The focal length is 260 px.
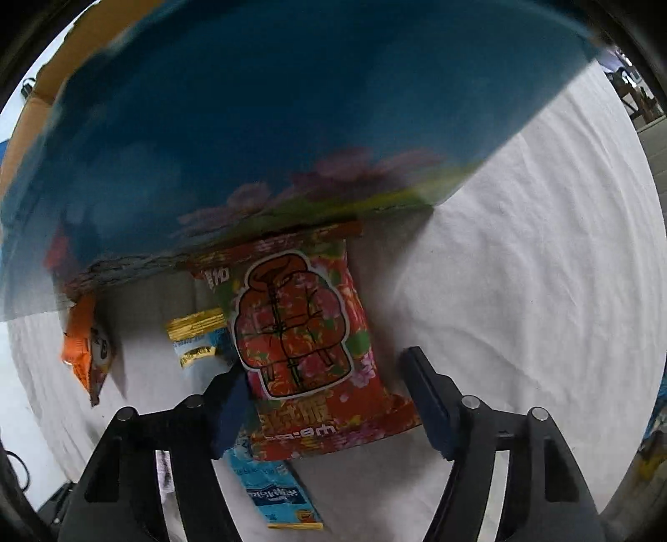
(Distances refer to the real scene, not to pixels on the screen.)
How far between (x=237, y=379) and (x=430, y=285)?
0.294 feet

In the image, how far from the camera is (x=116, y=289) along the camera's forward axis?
0.440ft

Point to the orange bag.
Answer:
(84, 350)

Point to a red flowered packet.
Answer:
(300, 346)

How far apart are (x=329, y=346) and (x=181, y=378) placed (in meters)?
0.102

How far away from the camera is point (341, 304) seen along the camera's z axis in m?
0.100

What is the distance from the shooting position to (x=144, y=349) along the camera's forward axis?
133mm

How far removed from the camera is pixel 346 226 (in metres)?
0.103

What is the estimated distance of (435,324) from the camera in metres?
0.110

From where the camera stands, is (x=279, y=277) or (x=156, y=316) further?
(x=156, y=316)

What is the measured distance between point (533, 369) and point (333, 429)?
4.31 inches

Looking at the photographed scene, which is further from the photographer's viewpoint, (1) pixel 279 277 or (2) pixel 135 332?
(2) pixel 135 332

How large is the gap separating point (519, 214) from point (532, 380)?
3.51 inches

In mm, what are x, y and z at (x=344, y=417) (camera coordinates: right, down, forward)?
(4, 56, 94)

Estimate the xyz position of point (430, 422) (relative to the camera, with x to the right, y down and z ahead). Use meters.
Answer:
(0.033, 0.049, 0.074)

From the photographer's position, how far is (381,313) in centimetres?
11.4

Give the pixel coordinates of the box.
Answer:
(291,104)

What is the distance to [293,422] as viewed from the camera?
0.093 meters

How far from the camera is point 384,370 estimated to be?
0.113 metres

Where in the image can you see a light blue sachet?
[274,496]
